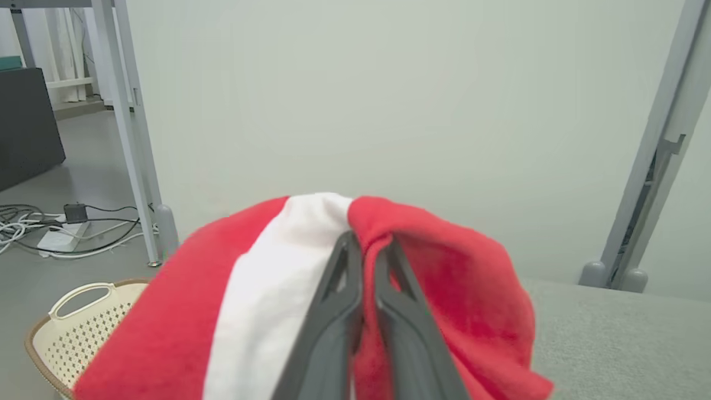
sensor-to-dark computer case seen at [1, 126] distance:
160.2 centimeters
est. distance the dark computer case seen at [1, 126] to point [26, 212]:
47.4 centimeters
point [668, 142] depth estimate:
60.5 centimeters
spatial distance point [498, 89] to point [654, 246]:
42.4 centimeters
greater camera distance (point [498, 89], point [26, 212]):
point [26, 212]
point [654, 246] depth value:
66.5 centimeters
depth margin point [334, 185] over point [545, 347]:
45.6 centimeters
